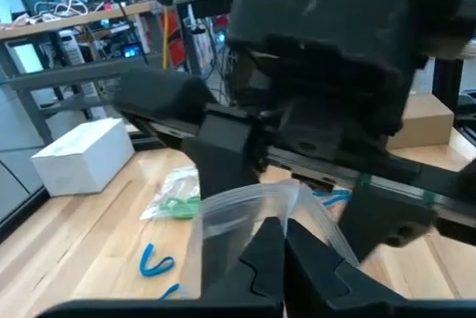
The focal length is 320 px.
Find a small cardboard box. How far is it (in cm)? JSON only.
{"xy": [81, 161], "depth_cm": 53.9}
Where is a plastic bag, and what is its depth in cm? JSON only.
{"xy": [176, 200], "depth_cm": 49.7}
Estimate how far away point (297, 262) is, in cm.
7.6
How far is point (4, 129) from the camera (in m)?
3.940
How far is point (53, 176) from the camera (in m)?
0.560
